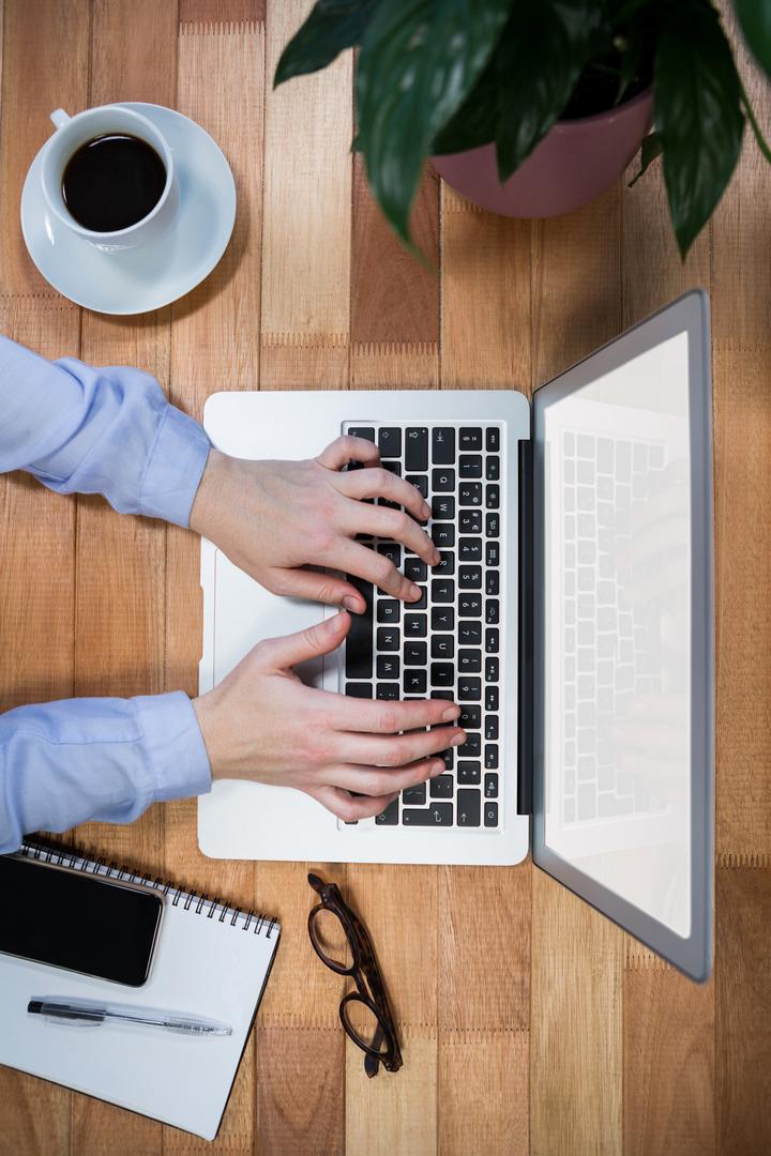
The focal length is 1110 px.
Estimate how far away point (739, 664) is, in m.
0.798
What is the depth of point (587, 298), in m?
0.806
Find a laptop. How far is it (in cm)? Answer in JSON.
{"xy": [523, 627], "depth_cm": 75.6}
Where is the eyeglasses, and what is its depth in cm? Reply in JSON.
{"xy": [363, 972], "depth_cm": 79.0}
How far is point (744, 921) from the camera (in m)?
0.799
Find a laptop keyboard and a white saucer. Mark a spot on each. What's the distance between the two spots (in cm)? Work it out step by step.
Laptop keyboard: at (441, 617), depth ≈ 76.2 cm
White saucer: at (157, 258), depth ≈ 78.0 cm
Offset in the image plane ≈ 32.0 cm
Depth offset = 78.0 - 76.2 = 1.8 cm
Distance = √(offset in the image plane² + depth offset²) = √(32.0² + 1.8²) = 32.1 cm
